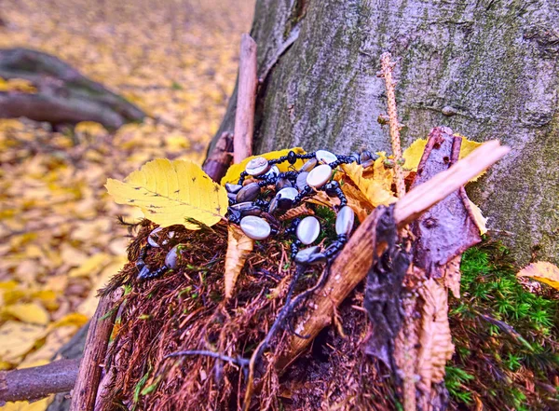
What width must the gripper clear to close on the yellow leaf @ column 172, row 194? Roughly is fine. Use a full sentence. The real-world width of the yellow leaf @ column 172, row 194 is close to 5 cm.
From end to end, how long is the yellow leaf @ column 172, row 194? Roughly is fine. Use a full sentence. From one end to the other, the yellow leaf @ column 172, row 194 is roughly 8 cm.
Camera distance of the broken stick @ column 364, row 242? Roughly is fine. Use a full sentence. Looking through the camera, the broken stick @ column 364, row 242 is about 27 cm away.
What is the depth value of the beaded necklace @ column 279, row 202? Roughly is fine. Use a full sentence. The beaded necklace @ column 279, row 202 lies at roughly 34 cm from the camera.
